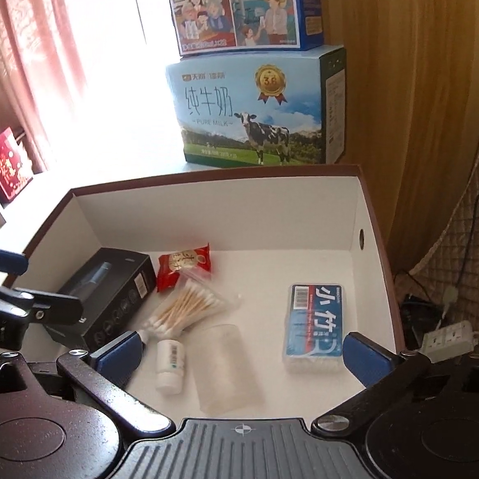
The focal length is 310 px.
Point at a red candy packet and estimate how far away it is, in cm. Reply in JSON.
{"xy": [173, 262], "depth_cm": 35.1}
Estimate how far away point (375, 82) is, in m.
0.487
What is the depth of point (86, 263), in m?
0.341
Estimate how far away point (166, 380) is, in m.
0.258
